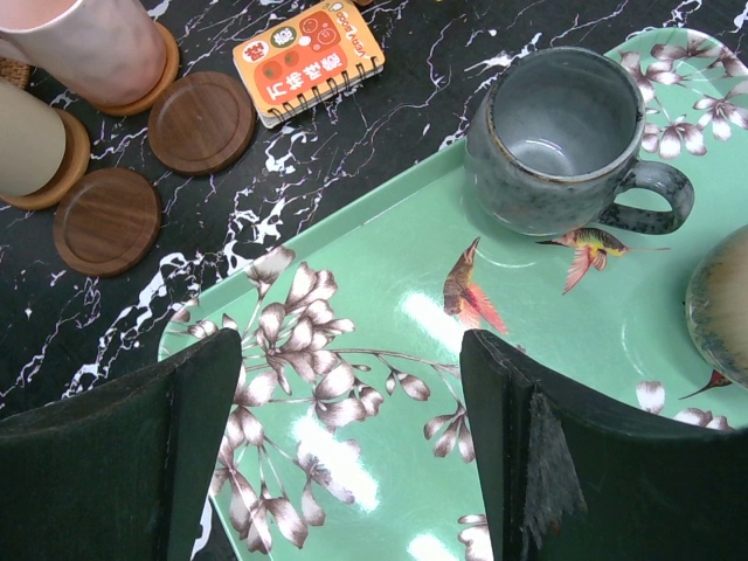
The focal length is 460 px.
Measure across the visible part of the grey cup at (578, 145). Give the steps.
Real span ≈ 9.8 cm
Opposite edges: (575, 46), (581, 227)
Apparent span = sqrt((581 - 575)^2 + (227 - 46)^2) = 181 px
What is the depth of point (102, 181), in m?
0.364
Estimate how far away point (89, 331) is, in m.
0.347
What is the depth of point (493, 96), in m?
0.245
